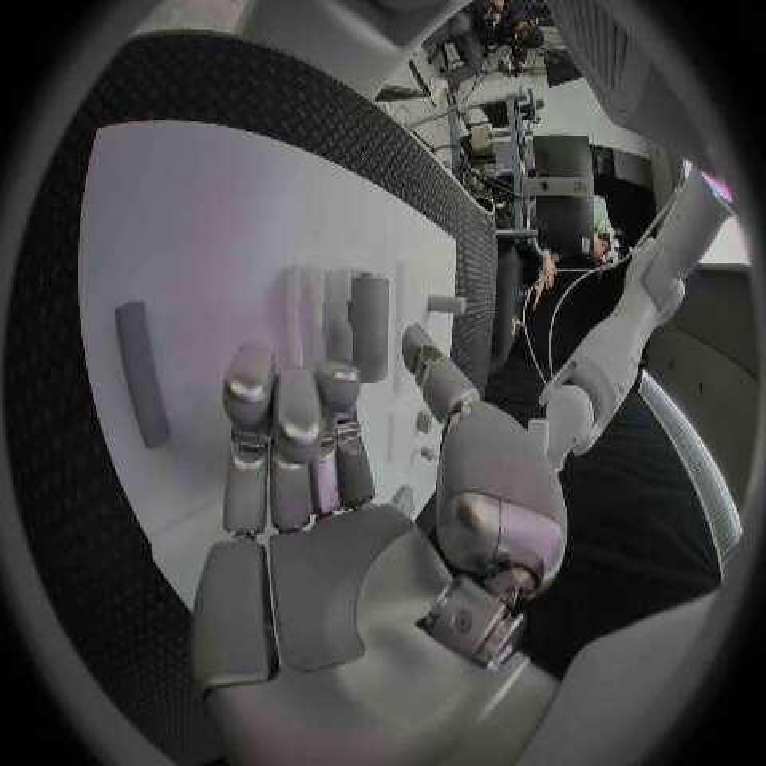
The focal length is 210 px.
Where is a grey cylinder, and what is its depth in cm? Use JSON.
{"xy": [367, 310], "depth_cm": 13.6}
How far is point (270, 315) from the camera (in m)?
0.114
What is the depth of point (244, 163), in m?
0.081
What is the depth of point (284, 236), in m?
0.110
